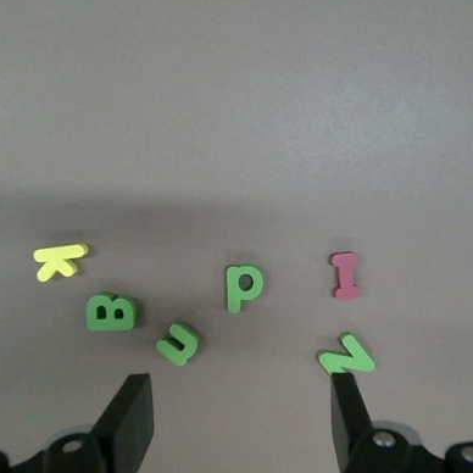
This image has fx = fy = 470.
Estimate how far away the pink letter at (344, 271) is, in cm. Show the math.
Real size ≈ 3.2 cm
Edges: (343, 253), (347, 299)
Size in pixels = √((347 − 343)² + (299 − 253)²) = 46 px
Depth = focal length × real size ÷ size in pixels = 470 × 3.2 ÷ 46 = 32.7 cm
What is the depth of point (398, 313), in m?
0.330
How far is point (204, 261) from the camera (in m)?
0.322
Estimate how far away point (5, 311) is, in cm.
32.1
